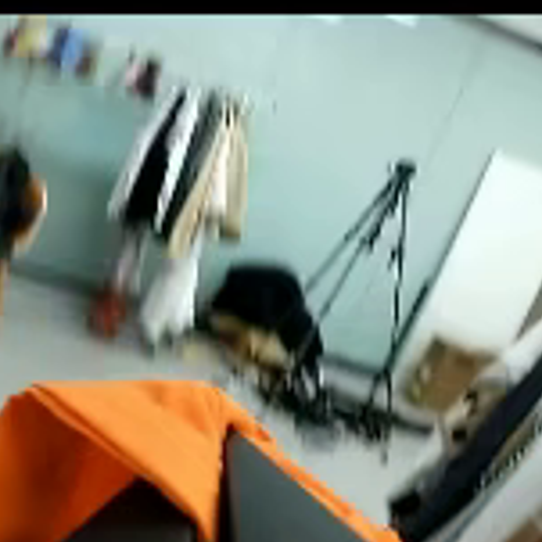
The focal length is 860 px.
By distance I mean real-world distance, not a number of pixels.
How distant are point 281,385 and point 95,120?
63.97 inches

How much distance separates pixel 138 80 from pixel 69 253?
0.897 meters

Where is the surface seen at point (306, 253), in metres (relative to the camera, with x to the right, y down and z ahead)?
(0.181, -0.090, 4.459)

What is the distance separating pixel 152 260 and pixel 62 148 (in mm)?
694

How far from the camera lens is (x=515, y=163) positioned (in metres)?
4.479

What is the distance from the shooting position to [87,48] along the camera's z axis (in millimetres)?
4032

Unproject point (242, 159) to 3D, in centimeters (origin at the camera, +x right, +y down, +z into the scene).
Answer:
(-13.9, -53.2, 418.2)

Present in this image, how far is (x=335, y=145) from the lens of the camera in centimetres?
435.6

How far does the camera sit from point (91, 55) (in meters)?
4.043

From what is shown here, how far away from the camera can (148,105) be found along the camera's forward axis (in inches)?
163.71

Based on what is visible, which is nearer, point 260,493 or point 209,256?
point 260,493

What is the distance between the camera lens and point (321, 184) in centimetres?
438.4

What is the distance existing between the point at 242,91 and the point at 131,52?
560 millimetres

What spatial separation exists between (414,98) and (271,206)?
87.3 cm

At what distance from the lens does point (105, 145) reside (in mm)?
4148

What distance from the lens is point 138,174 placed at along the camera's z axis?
4.138m

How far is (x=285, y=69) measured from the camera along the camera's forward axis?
13.896ft

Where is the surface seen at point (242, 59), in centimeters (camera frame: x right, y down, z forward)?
(-14.0, -100.7, 418.7)

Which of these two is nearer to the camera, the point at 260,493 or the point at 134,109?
the point at 260,493

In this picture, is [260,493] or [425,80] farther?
[425,80]

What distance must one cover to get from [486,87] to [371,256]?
0.995 metres
